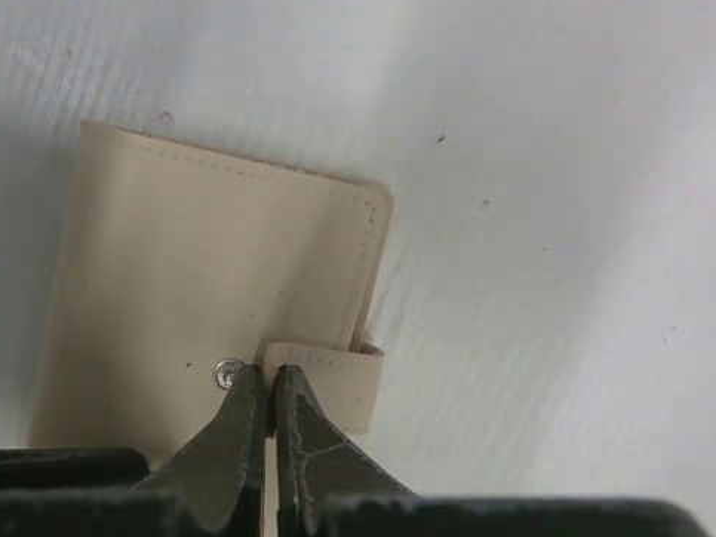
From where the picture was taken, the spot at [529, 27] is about 17.1 centimetres away.
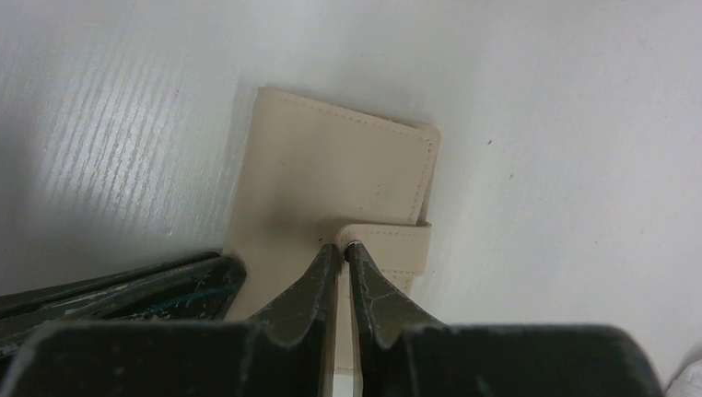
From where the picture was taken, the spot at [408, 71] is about 17.1 centimetres away.
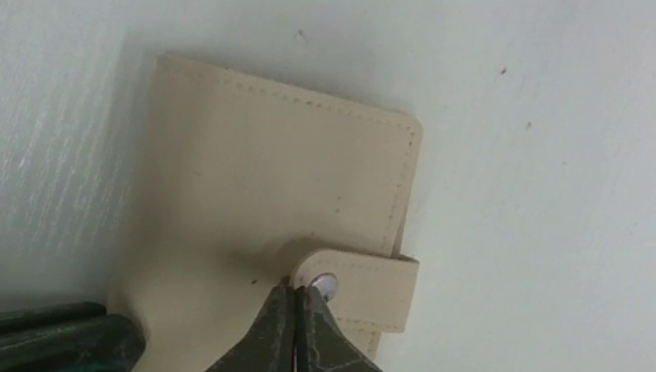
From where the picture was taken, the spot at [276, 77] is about 16.5 centimetres away.
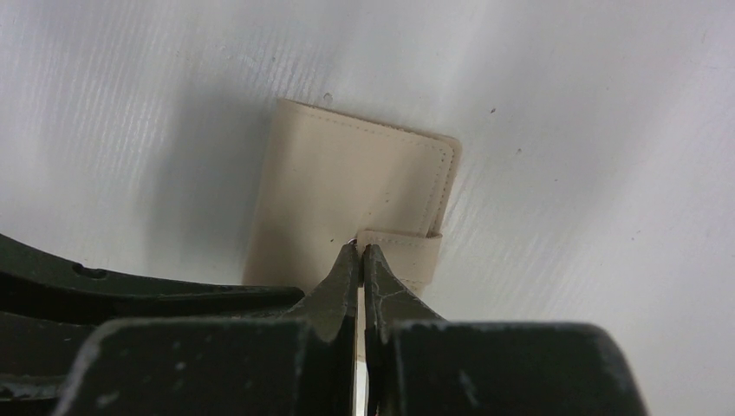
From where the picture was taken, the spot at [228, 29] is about 15.4 centimetres away.
